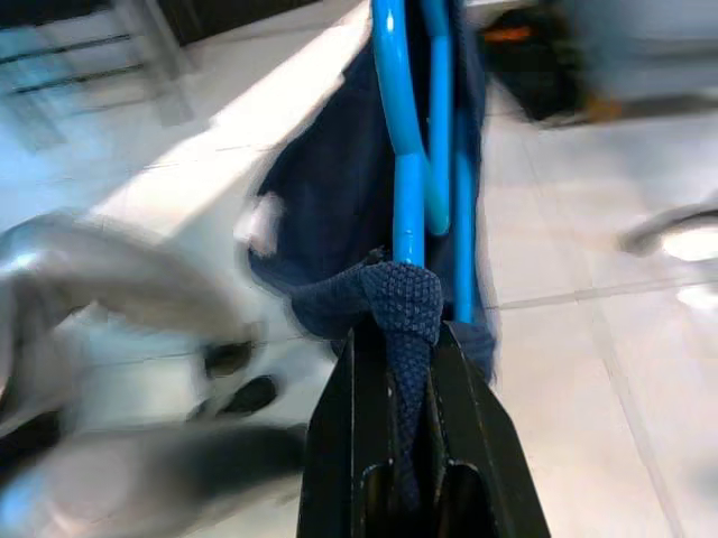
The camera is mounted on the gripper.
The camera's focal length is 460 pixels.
1. Please report the distance between the lens and the cloth seen at x=404, y=303. I need it in meters. No need to be exact.
0.08 m
2. How far off is the point at x=385, y=393 from whoever took this picture? I need it in meters. No need to be exact.
0.07 m
3. farther from camera: the point at x=412, y=359 than the point at x=452, y=62? Write 1 for yes and 0 for no.
0
